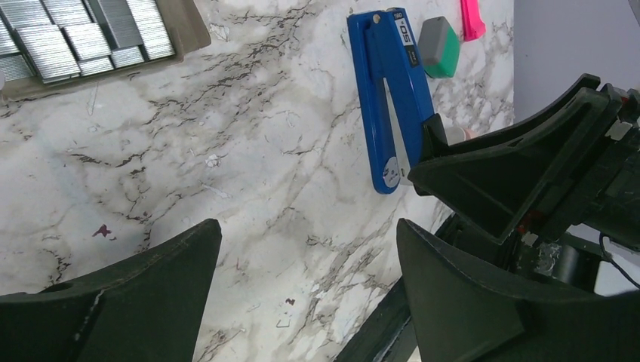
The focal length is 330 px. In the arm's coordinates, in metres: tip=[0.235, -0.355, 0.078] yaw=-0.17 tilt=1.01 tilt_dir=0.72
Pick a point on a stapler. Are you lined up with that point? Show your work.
Stapler: at (387, 58)
Where the gripper would land if lowered vertically: (231, 204)
Gap right in the image ~ 0.107 m
Gap up in the image ~ 0.096 m
Image right, in the arm's axes = (cos(yaw), sin(yaw)) = (cos(-0.17), sin(-0.17)) = (0.986, -0.169)
Image up, in the arm's axes = (-sin(yaw), cos(yaw)) = (0.169, 0.986)
Move = gap right * image right + gap up * image up = 0.107 * (0.986, -0.169) + 0.096 * (0.169, 0.986) = (0.122, 0.077) m
Target = tip + move = (0.235, -0.355) + (0.122, 0.077) = (0.357, -0.278) m
Length of the move = sqrt(0.122**2 + 0.077**2) = 0.144 m
Lined up (within 0.02 m)? 0.144 >= 0.02, so no
